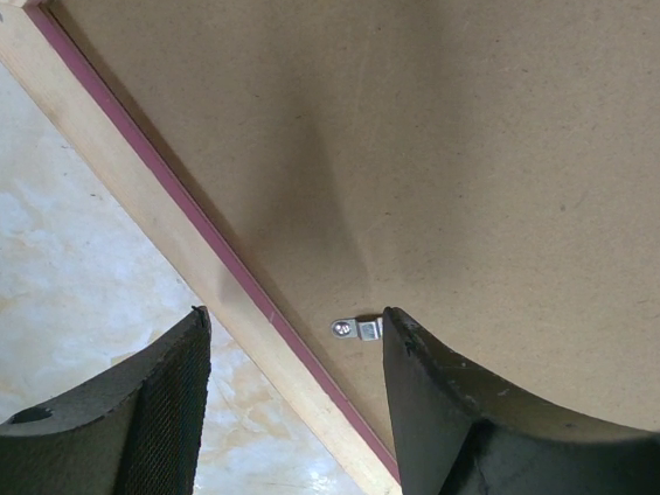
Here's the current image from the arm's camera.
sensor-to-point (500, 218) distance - 6.2 inches
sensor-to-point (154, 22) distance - 5.2 inches
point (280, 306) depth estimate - 6.9 inches
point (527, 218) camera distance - 6.2 inches
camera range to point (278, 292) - 6.8 inches
